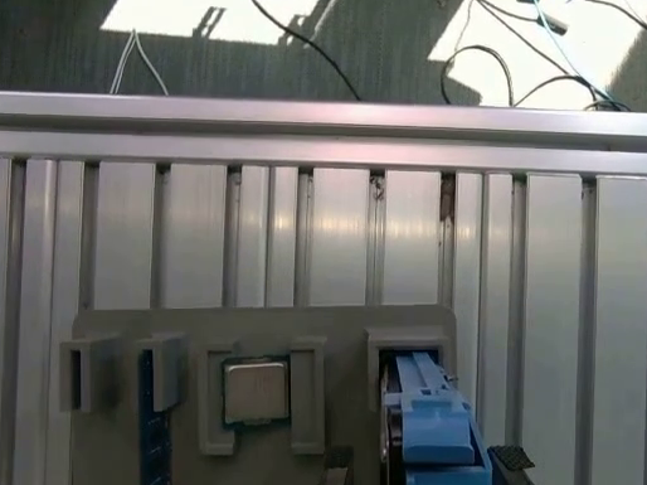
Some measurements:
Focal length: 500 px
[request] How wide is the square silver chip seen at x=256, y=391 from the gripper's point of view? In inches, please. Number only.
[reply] 1.3
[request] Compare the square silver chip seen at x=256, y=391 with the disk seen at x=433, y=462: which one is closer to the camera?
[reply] disk
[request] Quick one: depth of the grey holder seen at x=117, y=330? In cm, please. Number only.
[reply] 26.6
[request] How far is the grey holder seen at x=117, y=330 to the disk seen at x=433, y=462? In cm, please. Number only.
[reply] 21.3
